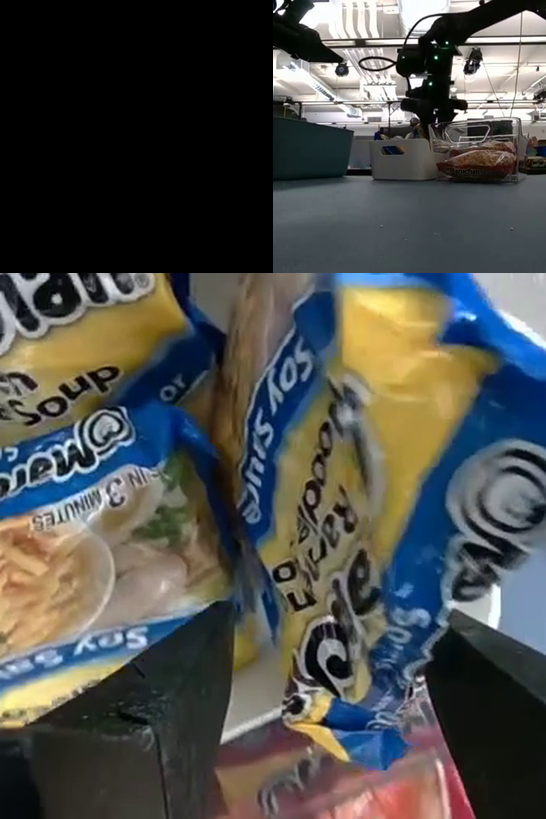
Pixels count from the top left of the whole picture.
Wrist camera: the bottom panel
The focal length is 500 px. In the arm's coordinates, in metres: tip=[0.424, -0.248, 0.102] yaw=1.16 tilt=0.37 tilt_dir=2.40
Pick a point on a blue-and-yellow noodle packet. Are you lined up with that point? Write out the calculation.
Blue-and-yellow noodle packet: pixel (378, 531)
Spot straight below the gripper: (340, 626)
Error right in the image ≈ -0.002 m
Error up in the image ≈ 0.021 m
Image right, in the arm's axes = (cos(yaw), sin(yaw)) = (cos(1.16), sin(1.16)) = (0.399, 0.917)
Image up, in the arm's axes = (-sin(yaw), cos(yaw)) = (-0.917, 0.399)
Move = error right × image right + error up × image up = -0.002 × (0.399, 0.917) + 0.021 × (-0.917, 0.399) = (-0.020, 0.007) m
Goal = tip + move = (0.424, -0.248) + (-0.020, 0.007) = (0.404, -0.241) m
Length of the move = √((-0.020)² + 0.007²) = 0.021 m
Lined up (within 0.02 m)? 0.021 ≥ 0.02, so no
